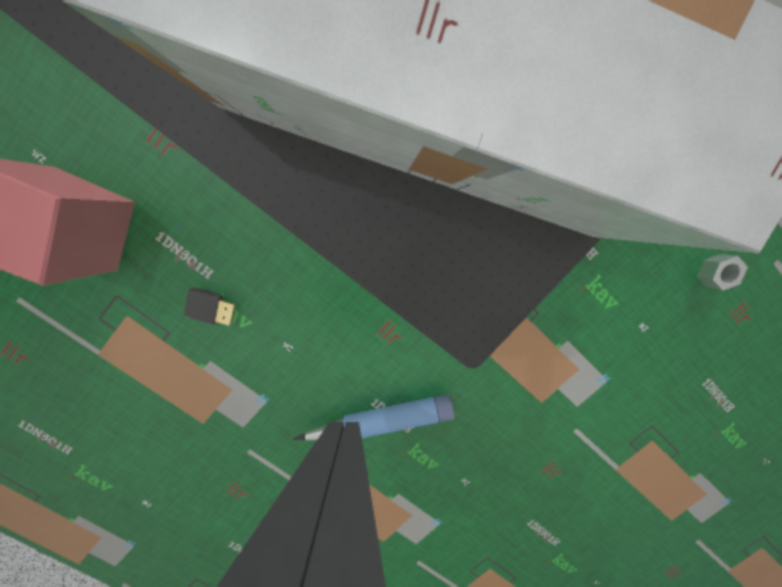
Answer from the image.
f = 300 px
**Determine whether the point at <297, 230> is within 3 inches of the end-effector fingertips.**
no

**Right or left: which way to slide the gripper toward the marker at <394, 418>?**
right

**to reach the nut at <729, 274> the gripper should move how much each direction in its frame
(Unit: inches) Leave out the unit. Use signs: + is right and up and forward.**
+9.6, +2.4, +2.6

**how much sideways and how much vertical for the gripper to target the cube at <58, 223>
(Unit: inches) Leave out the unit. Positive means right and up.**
-5.1, +3.7

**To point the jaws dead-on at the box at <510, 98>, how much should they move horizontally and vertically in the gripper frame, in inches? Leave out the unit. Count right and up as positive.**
+2.3, +5.2

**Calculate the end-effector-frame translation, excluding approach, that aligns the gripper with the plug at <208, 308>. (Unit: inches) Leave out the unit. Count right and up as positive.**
-3.6, +1.7

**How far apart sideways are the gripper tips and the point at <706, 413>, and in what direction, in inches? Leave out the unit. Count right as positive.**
+10.4

